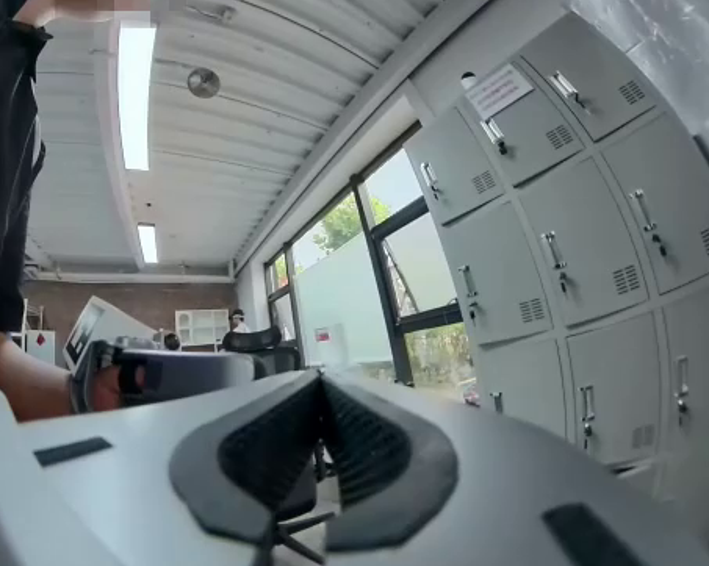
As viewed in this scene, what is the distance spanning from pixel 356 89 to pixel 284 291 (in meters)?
3.00

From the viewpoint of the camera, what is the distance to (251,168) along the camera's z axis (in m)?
2.21

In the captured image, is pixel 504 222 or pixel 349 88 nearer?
pixel 504 222

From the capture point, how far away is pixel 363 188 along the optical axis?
7.571ft

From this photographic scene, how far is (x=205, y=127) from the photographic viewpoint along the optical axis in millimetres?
1542

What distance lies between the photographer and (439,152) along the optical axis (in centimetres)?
85.1

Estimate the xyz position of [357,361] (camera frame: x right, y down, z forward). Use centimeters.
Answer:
(4.0, 84.7, 249.5)

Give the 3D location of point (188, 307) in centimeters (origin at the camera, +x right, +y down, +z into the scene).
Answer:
(-316.0, 53.0, 391.2)

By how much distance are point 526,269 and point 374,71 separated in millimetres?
1891

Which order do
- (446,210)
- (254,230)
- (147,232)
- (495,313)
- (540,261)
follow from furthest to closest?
(254,230)
(147,232)
(446,210)
(495,313)
(540,261)

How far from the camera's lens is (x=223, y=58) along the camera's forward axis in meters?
1.06

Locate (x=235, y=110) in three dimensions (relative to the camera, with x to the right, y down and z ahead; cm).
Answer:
(-96.0, -141.9, 149.1)

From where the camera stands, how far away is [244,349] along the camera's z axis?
1293 mm

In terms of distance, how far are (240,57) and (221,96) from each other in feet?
1.18

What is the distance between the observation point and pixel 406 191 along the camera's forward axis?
1.95m

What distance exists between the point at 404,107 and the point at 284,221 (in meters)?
2.07

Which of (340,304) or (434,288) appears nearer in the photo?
(434,288)

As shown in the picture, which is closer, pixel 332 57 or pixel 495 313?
pixel 495 313

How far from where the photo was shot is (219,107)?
4.632 feet

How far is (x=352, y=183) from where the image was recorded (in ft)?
7.68

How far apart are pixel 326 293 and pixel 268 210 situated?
145.3cm

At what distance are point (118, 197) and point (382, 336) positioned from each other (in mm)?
3075

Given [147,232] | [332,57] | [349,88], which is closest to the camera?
[332,57]
